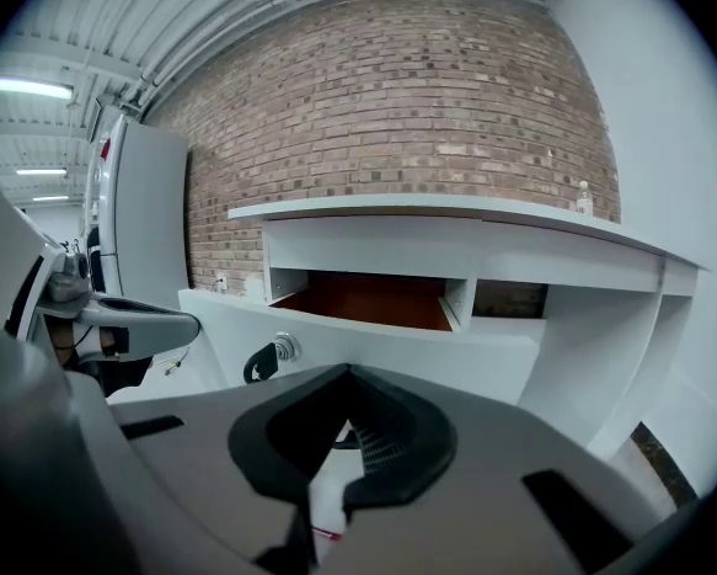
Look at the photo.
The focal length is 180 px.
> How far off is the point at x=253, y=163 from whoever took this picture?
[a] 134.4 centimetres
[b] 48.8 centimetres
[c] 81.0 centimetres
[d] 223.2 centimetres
[c] 81.0 centimetres
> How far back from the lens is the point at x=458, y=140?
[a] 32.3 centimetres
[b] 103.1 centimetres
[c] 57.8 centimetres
[c] 57.8 centimetres
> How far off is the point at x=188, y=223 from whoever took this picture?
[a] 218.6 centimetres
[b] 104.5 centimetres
[b] 104.5 centimetres
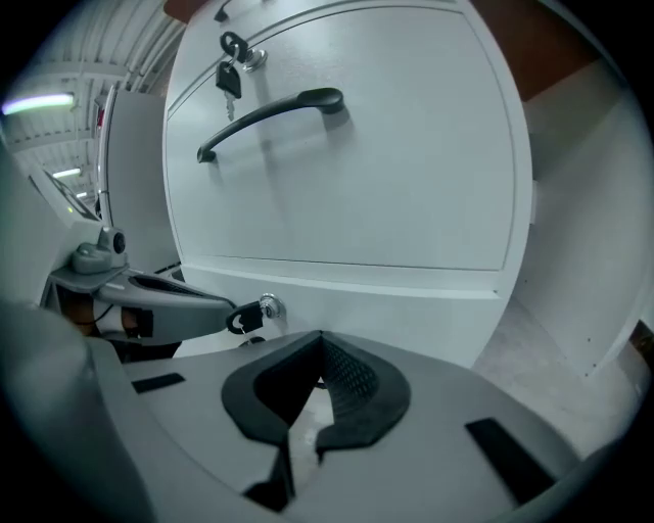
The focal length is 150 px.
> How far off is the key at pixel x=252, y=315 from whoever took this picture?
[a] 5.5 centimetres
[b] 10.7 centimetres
[b] 10.7 centimetres
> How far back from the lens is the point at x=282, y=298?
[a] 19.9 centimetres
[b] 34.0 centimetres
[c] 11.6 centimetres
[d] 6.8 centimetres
[c] 11.6 centimetres
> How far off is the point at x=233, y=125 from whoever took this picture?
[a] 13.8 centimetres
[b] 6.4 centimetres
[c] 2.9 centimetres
[b] 6.4 centimetres
